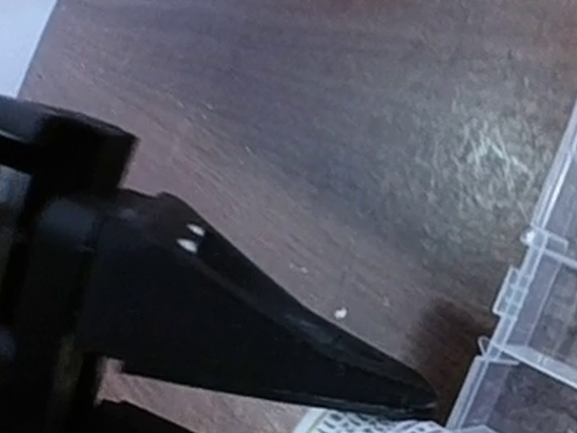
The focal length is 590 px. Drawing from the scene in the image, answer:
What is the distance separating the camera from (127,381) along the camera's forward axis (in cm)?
28.2

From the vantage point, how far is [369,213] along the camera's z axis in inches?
7.52

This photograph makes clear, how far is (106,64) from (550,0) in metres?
0.31

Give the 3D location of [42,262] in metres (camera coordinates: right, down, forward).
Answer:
(-0.038, 0.006, 0.084)

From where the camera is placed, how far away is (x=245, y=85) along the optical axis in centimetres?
26.0

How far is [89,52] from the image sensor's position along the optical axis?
0.43 m

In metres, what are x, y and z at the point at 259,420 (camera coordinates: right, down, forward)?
(-0.012, 0.074, 0.208)

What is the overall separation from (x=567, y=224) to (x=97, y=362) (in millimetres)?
122

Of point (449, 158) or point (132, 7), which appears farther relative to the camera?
point (132, 7)

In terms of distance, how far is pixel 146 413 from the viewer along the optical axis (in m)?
0.15

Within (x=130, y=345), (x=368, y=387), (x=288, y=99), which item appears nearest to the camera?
(x=130, y=345)

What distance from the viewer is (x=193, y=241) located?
118mm

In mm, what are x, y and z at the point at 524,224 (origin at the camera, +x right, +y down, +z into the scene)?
(63, 1, 150)

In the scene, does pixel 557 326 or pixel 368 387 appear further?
pixel 557 326

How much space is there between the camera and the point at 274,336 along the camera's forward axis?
0.10 m

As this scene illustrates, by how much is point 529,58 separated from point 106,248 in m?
0.13

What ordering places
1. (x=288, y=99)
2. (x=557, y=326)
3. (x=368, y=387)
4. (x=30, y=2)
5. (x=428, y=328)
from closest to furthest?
1. (x=368, y=387)
2. (x=557, y=326)
3. (x=428, y=328)
4. (x=288, y=99)
5. (x=30, y=2)

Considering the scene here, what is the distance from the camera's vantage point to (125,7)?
398mm

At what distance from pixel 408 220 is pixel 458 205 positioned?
1.8cm

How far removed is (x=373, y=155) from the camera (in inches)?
7.69

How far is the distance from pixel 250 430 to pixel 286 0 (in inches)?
7.16

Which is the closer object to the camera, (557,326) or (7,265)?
(7,265)

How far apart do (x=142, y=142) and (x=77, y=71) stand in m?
0.16
